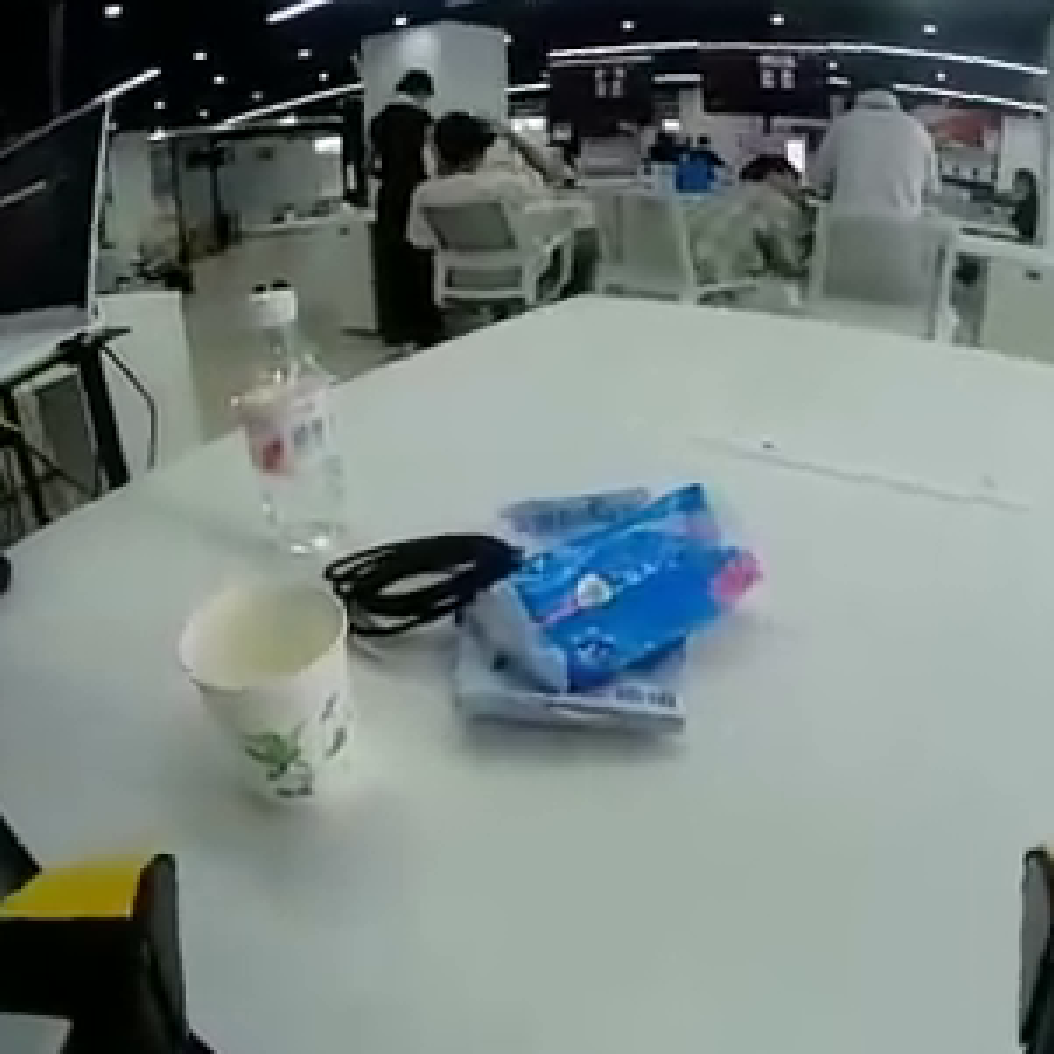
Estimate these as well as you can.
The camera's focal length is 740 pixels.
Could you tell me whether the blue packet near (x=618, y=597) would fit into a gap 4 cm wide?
No
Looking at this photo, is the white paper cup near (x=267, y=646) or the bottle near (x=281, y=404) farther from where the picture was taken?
The bottle
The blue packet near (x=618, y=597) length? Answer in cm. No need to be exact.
13 cm
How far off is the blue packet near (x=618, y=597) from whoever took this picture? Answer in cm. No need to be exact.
36 cm
